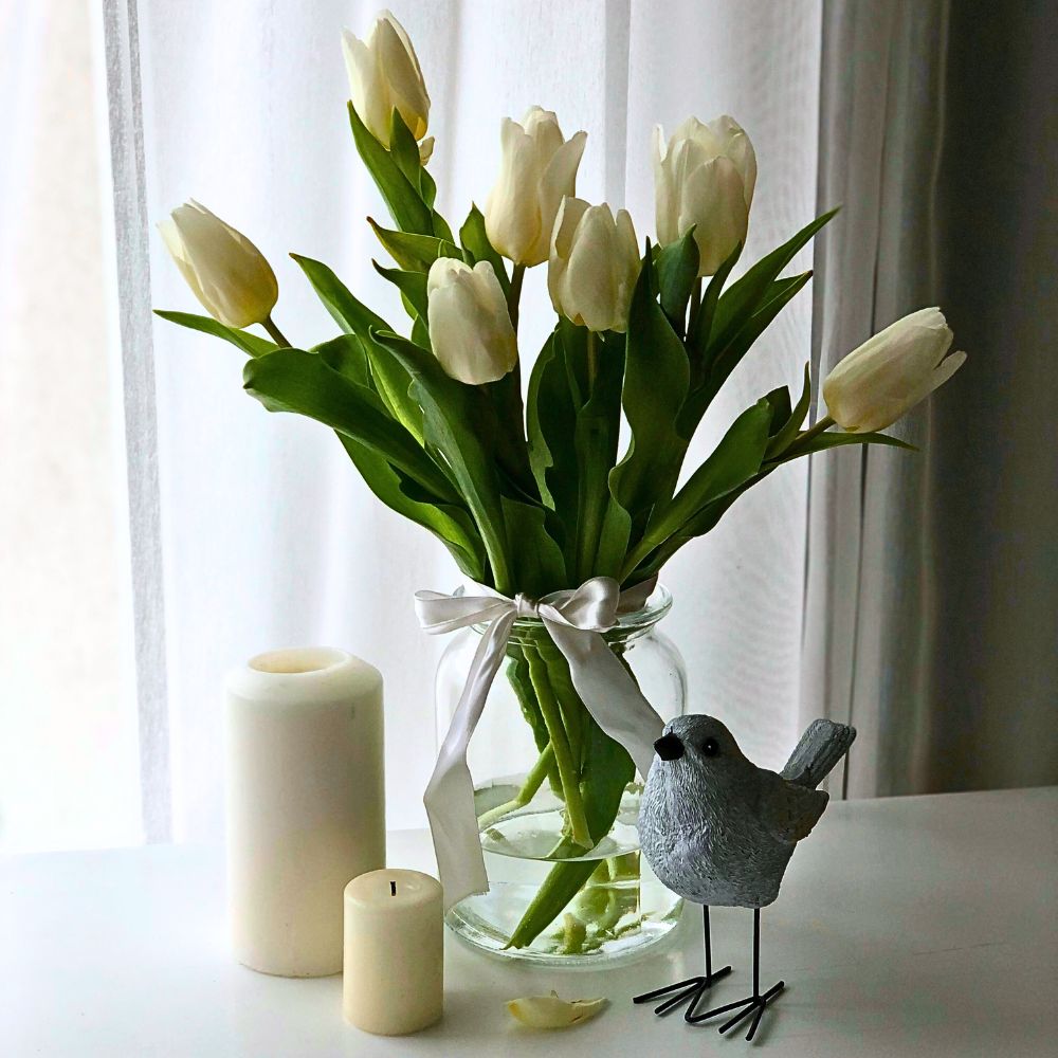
Grasp planning: width of the white pillar candle @ 301,803, in cm?

6.9

Grasp planning: width of the small white votive candle @ 393,952, in cm?

4.1

What is the depth value of the clear glass jar vase @ 560,801, in cm?

93.3

how long the small white votive candle @ 393,952 is, in cm?

6.9

Before I go further, how long is the clear glass jar vase @ 560,801, in cm?

15.7

Tell me the actual length of the white pillar candle @ 301,803. I need it in cm.

14.6

What is the depth value of the small white votive candle @ 393,952, in cm?

85.4

